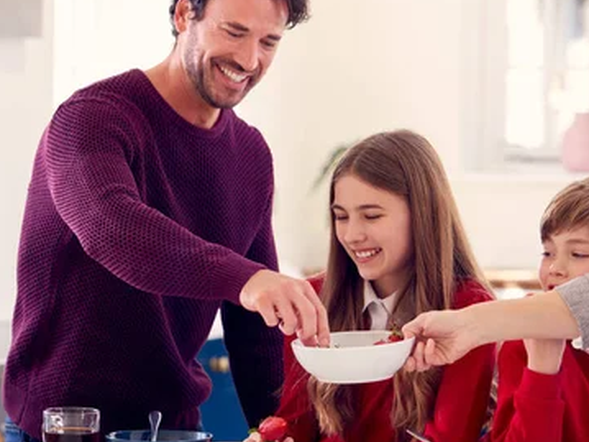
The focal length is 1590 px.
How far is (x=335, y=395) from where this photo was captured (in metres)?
2.75

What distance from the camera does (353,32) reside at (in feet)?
23.0

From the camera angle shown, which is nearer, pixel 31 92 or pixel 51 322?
pixel 51 322

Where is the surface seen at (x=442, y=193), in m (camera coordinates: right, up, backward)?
(0.27, 0.05, -2.92)

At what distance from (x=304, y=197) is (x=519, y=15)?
126 cm

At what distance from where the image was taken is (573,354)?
8.95ft

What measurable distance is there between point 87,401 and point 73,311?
0.15 m

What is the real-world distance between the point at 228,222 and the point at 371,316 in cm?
31

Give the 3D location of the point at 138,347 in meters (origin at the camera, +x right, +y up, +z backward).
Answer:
(-0.26, -0.21, -2.71)

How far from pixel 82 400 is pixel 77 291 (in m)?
0.18

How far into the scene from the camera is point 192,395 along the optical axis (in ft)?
9.11

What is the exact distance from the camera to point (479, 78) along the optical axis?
7.00 meters

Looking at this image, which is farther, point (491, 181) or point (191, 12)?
point (491, 181)

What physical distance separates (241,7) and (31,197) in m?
0.50

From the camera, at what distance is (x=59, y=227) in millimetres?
2706

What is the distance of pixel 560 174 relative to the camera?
6785 millimetres

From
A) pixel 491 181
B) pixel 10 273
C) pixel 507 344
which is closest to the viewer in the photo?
pixel 507 344

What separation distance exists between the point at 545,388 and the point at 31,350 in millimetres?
893

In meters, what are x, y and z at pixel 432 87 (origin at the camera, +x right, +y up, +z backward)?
(0.60, 0.58, -6.90)

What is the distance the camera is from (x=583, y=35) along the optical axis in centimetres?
695

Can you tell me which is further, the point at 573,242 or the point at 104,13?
the point at 104,13

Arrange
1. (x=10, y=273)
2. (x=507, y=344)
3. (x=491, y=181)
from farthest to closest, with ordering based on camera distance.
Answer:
(x=491, y=181) → (x=10, y=273) → (x=507, y=344)

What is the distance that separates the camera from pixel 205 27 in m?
2.76
